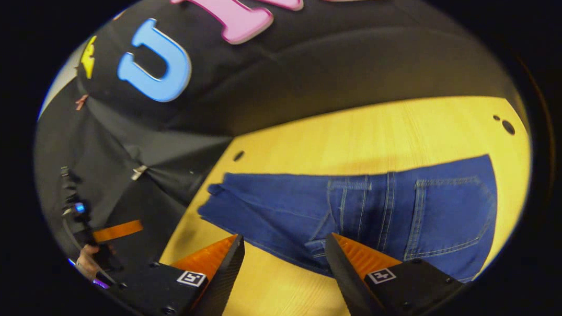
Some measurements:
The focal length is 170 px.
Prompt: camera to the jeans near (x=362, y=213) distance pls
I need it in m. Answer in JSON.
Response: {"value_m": 0.199}

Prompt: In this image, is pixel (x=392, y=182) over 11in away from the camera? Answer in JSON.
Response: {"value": false}

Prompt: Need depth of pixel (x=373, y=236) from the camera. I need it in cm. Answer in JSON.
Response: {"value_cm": 16.8}

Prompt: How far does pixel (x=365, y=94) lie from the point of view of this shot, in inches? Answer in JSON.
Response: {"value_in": 13.0}

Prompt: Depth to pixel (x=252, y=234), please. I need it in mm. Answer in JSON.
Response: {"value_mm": 317}

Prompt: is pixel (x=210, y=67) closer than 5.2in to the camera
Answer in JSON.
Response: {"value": false}

